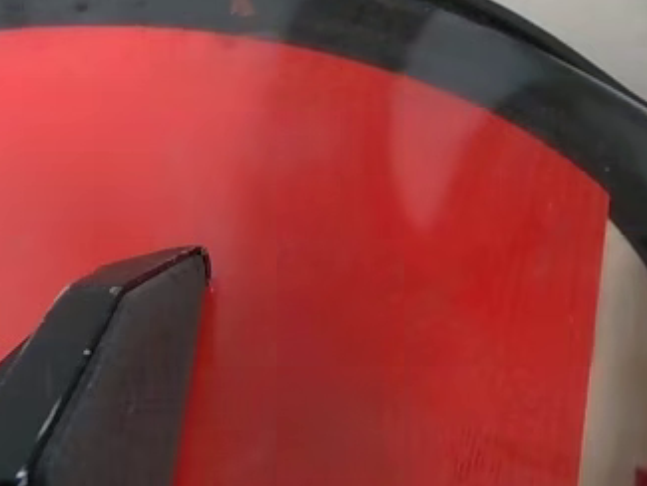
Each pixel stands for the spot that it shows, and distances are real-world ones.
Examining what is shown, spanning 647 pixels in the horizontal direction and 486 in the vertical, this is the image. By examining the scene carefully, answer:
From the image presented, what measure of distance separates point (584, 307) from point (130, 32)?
0.276 feet

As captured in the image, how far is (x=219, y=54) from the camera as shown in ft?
0.418

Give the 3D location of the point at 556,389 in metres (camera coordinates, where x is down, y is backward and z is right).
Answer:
(0.019, -0.100, 0.030)

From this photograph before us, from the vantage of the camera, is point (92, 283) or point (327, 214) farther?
point (327, 214)

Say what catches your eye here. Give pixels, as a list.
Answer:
- table tennis paddle (168, 247)

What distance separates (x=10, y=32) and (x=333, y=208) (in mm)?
63

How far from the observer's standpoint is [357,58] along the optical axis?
124 millimetres

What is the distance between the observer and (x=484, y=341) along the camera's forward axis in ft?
0.341

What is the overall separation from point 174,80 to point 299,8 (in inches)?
0.93

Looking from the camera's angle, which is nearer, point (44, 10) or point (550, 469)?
point (550, 469)

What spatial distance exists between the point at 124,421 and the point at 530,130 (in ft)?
0.236

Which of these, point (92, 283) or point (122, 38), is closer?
point (92, 283)

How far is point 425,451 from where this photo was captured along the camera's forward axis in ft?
0.325

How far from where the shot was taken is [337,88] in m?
0.123

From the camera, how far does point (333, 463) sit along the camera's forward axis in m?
0.099

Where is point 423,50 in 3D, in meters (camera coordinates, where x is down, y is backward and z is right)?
(-0.031, -0.123, 0.016)

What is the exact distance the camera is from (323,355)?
105mm

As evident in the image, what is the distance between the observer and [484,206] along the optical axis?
0.366 ft
